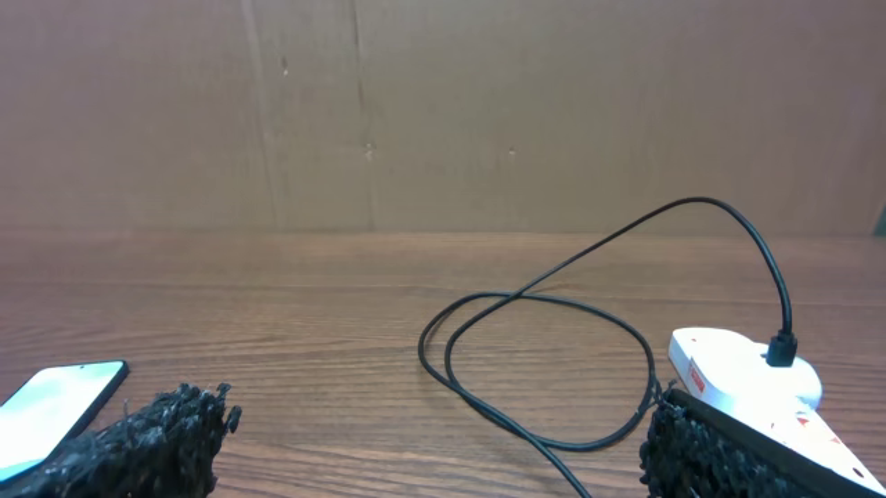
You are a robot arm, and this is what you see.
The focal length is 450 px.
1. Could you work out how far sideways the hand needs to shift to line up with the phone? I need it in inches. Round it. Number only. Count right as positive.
-11
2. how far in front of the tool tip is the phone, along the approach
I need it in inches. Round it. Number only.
7
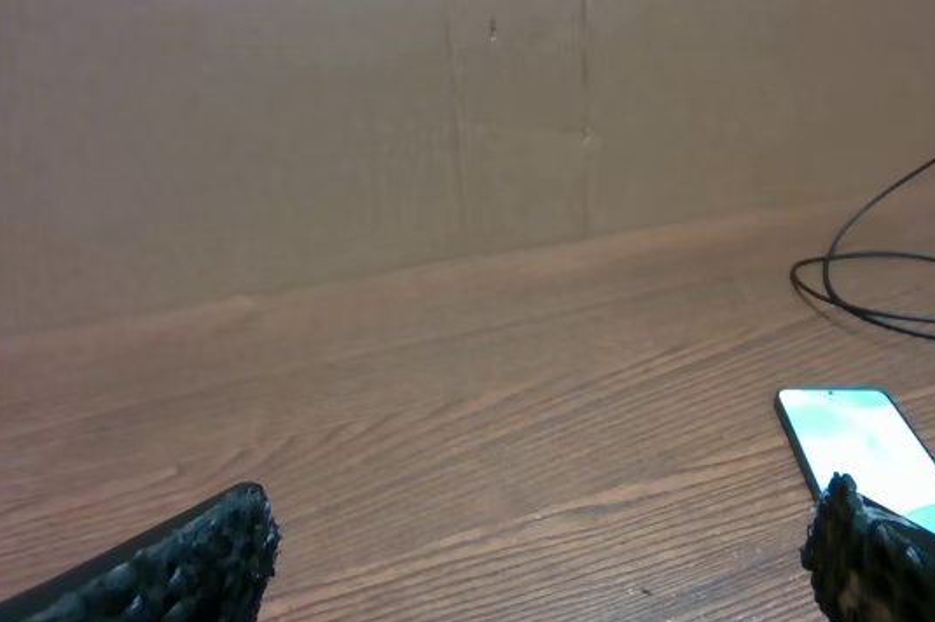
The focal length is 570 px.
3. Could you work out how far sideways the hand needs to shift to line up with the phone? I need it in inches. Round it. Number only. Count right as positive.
7
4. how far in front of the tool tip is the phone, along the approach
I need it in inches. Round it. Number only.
8
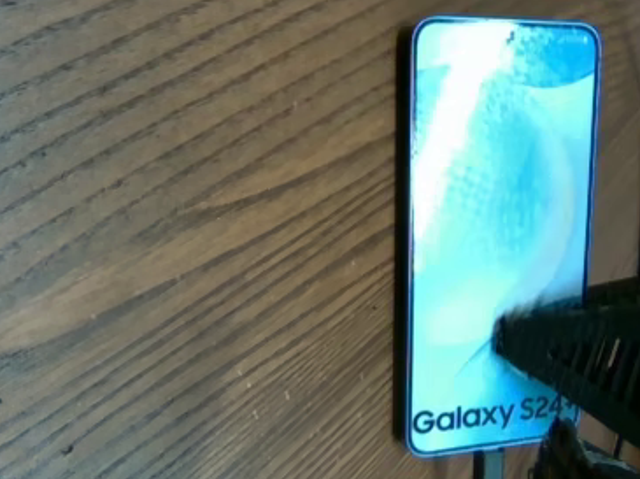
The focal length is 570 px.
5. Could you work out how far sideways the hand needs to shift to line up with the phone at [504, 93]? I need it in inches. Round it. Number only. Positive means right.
3
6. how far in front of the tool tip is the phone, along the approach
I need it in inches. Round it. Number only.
5
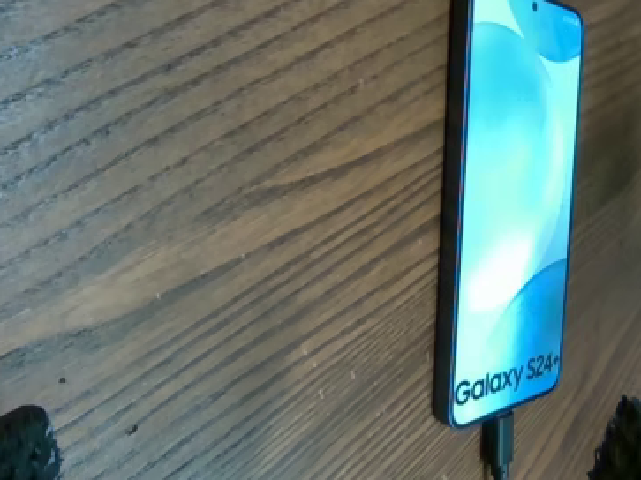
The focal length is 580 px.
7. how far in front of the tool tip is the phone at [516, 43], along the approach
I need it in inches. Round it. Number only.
6
